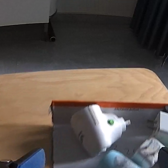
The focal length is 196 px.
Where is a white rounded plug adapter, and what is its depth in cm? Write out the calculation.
Position in the image: (92, 128)
Edges: (82, 108), (113, 142)
Apparent span = sqrt((113 - 82)^2 + (142 - 108)^2) = 46 px
True span ≈ 5.6 cm
Depth = focal length * true span / apparent span = 196 * 5.6 / 46 = 23.9 cm
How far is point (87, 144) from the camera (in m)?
0.23
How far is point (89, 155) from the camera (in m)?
0.25
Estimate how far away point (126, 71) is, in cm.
41.1
